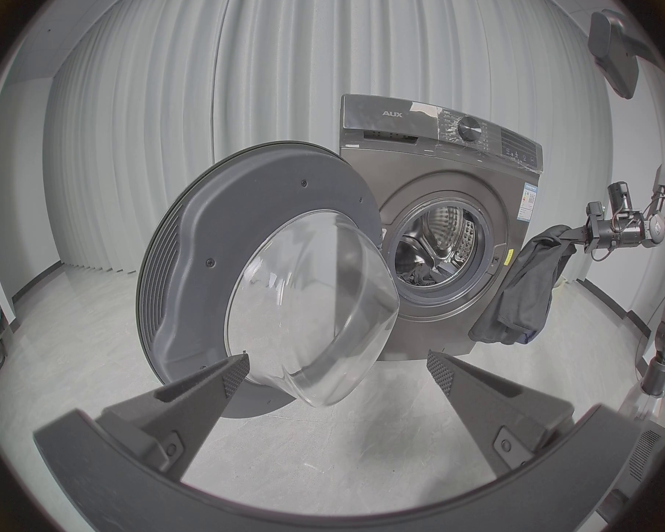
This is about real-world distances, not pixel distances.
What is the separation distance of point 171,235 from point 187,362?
4.91 inches

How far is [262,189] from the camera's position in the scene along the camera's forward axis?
16.5 cm

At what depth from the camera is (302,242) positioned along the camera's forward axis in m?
0.209

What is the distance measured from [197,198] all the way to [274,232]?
0.082 m

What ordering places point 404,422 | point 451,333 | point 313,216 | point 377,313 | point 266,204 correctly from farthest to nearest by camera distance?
point 451,333
point 404,422
point 377,313
point 313,216
point 266,204

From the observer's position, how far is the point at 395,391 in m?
0.588

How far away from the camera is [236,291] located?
0.586ft

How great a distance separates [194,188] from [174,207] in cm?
2.4

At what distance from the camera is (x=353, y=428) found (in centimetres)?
47.8

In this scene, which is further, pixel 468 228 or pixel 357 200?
pixel 468 228

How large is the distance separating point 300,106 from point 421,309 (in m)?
1.000

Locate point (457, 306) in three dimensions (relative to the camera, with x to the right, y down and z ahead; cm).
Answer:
(41.9, 13.9, 56.4)

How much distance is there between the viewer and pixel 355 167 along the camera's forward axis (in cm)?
39.1

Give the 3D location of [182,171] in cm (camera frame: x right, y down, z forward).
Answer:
(-83.9, -51.8, 81.6)

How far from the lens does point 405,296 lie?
549 millimetres

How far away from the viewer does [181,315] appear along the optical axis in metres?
0.138

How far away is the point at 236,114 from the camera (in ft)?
2.356

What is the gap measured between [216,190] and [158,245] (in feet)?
0.229

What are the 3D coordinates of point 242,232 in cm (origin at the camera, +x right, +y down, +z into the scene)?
(-8.4, -3.1, 16.5)

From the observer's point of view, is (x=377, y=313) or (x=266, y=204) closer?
(x=266, y=204)

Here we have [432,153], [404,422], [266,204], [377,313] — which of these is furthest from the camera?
[404,422]

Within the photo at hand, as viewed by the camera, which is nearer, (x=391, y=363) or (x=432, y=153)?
(x=432, y=153)

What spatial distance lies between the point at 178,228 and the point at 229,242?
48 millimetres
